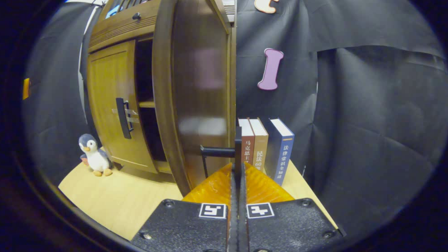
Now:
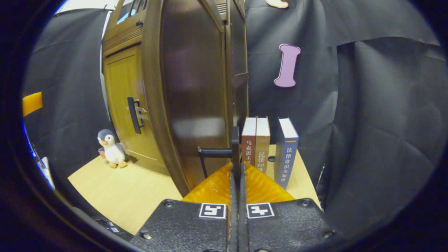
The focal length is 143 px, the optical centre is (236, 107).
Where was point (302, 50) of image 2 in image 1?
[284, 54]
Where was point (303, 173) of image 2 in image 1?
[293, 170]
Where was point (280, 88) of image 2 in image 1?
[263, 91]
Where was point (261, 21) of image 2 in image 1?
[248, 25]
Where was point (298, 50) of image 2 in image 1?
[281, 54]
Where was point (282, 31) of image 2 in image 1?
[267, 35]
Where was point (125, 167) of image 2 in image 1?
[111, 175]
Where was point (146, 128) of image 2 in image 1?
[136, 131]
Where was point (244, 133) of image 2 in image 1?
[243, 133]
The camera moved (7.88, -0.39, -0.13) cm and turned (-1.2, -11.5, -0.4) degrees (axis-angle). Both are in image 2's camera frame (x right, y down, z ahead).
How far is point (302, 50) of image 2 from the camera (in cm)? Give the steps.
Same point in image 1: (284, 54)
Lens distortion: too large to triangulate
Estimated depth ≈ 81.6 cm
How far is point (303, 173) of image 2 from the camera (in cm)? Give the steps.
Same point in image 1: (293, 170)
Lens distortion: too large to triangulate
Estimated depth ≈ 50.9 cm
